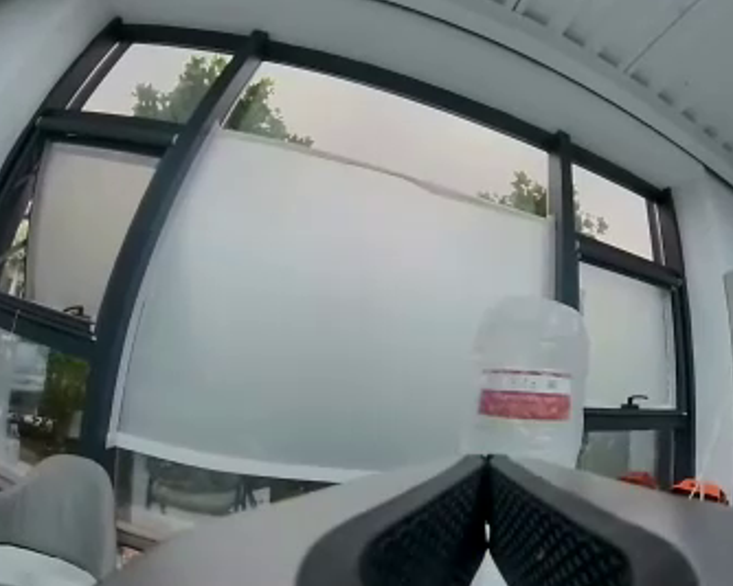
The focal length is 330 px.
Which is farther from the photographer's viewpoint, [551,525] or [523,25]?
[523,25]

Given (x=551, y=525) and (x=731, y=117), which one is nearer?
(x=551, y=525)

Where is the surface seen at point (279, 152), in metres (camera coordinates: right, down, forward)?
(-0.385, -0.583, 1.396)

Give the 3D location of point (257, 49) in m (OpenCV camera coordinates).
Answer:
(-0.603, -1.167, 1.477)

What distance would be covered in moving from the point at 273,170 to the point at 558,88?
55.80 inches

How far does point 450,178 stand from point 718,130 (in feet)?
6.206

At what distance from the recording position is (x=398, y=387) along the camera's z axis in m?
1.187

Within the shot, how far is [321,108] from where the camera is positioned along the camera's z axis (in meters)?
1.515

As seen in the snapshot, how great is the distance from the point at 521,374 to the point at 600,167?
1717 millimetres

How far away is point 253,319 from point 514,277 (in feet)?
3.475

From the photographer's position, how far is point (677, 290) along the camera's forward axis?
1338 mm

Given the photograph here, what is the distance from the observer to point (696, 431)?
3.473 ft

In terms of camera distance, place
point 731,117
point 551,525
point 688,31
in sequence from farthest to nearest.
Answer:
point 731,117 → point 688,31 → point 551,525

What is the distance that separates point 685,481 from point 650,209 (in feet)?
5.703

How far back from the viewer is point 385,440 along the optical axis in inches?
44.78

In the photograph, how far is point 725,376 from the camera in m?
0.964

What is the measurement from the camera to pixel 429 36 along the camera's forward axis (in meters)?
1.320

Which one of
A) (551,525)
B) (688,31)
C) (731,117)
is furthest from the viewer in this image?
(731,117)

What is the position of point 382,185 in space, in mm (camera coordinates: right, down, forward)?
(56, -459, 1401)

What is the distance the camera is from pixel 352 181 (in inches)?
54.80

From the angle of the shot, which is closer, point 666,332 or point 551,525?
point 551,525

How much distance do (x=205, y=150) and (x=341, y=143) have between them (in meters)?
0.576

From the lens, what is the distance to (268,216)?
131.5 cm
